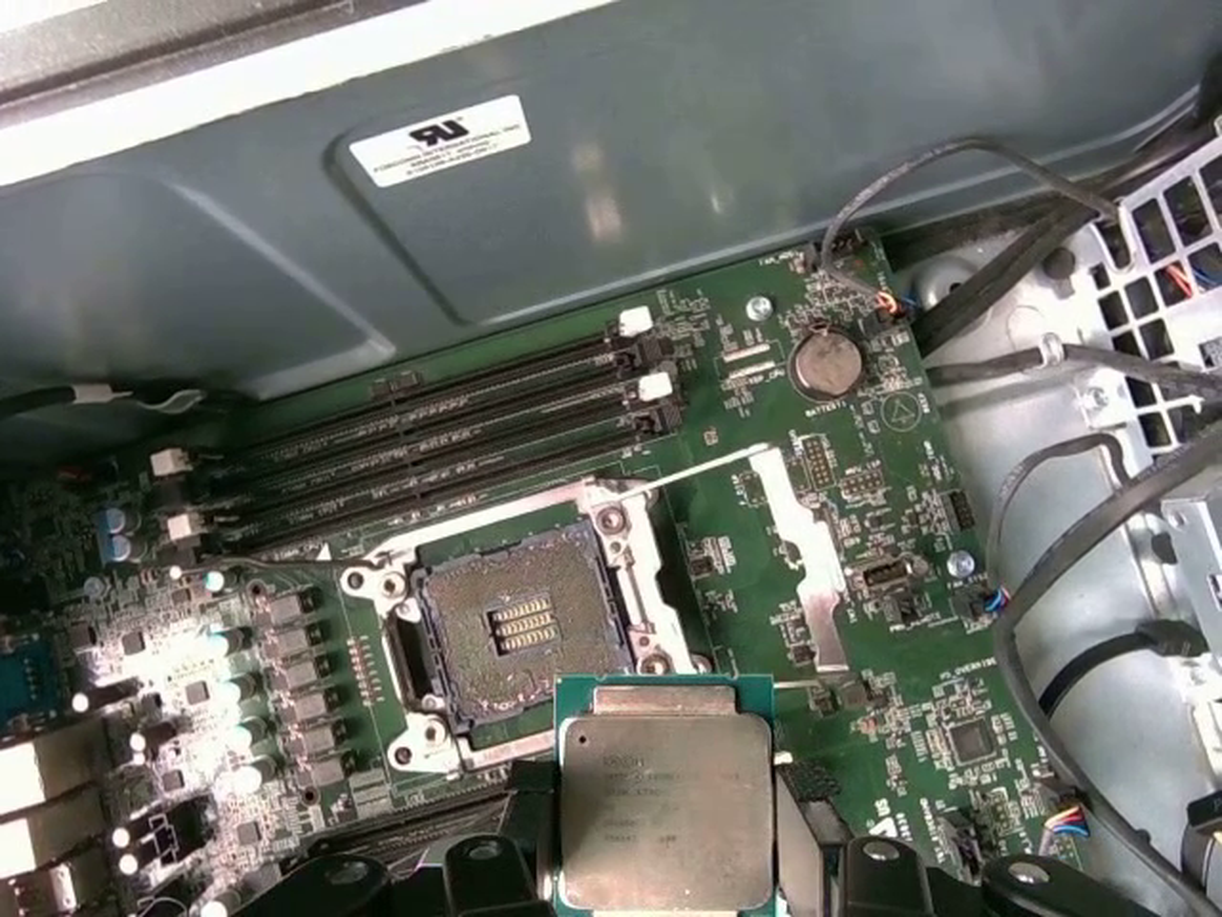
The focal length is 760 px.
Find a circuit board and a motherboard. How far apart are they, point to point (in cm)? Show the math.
Circuit board: pixel (909, 725), depth: about 22.9 cm
Motherboard: pixel (316, 602), depth: about 23.7 cm
Gap across the image: about 18.7 cm
Depth gap = 23.7 - 22.9 = 0.8 cm
Total distance = sqrt(gap across the image^2 + depth gap^2) = sqrt(18.7^2 + 0.8^2) = 18.7 cm
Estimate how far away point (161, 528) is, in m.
0.24
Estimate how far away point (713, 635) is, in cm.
23.3
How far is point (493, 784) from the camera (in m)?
0.23
